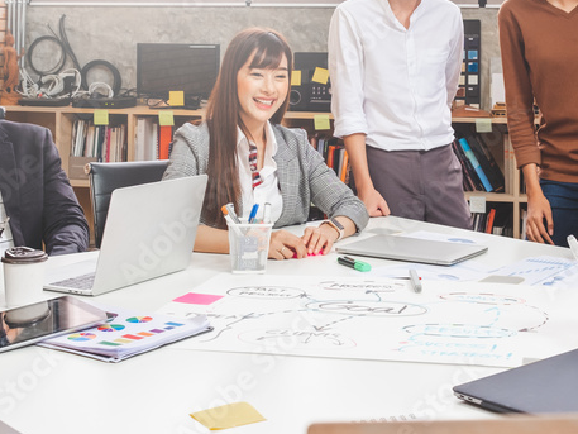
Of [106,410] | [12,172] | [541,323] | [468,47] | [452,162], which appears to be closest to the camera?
[106,410]

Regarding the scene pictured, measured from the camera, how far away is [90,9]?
5.75 m

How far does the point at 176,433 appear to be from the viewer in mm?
1057

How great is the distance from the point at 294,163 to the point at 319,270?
2.21 ft

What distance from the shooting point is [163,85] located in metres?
5.32

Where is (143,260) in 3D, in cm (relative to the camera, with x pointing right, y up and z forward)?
(-30, -9, 185)

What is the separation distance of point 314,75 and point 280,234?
2.93 meters

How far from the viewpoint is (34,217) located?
239 cm

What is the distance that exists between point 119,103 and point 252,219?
11.3 ft

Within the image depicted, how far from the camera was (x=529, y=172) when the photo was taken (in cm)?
271

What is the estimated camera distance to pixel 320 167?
2642 millimetres

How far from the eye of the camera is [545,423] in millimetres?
374

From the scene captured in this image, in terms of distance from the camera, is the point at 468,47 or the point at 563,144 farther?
the point at 468,47

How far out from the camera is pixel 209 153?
2460 millimetres

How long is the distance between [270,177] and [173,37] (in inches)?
130

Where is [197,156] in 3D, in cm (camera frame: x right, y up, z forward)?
(-25, 17, 243)

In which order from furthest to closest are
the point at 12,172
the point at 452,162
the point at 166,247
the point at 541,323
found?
the point at 452,162
the point at 12,172
the point at 166,247
the point at 541,323

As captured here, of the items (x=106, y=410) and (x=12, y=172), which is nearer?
(x=106, y=410)

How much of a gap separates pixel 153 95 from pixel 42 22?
110cm

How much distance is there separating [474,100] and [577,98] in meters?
2.47

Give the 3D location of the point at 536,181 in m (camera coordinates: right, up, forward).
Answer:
(0.77, 0.11, 2.69)

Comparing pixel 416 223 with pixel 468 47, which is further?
pixel 468 47

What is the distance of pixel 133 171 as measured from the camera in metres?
2.51
